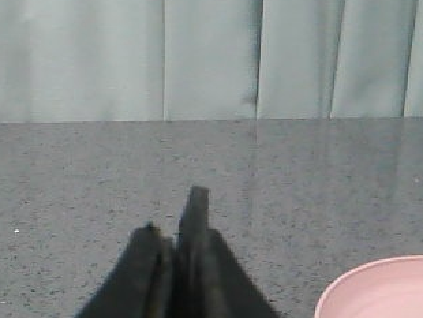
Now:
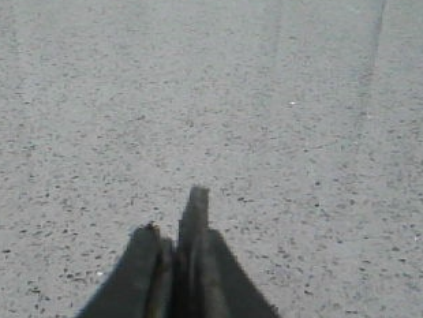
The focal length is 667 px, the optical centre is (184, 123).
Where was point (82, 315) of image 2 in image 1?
on the gripper
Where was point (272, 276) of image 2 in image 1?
out of view
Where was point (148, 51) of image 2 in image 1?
[33, 250]
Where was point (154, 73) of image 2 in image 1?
[39, 280]
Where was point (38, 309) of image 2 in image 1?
out of view
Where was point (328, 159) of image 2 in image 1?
out of view
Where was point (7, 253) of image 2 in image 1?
out of view
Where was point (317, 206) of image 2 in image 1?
out of view
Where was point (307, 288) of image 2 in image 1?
out of view
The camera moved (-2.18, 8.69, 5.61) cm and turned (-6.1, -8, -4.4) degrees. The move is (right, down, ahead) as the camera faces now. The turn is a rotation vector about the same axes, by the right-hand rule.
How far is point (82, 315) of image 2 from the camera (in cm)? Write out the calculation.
Match in image 1: it moves with the camera, so can't triangulate
Depth by eye ≈ 8.7 cm
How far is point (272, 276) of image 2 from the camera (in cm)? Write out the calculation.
Match in image 1: out of view, so can't triangulate
Depth by eye ≈ 24.8 cm
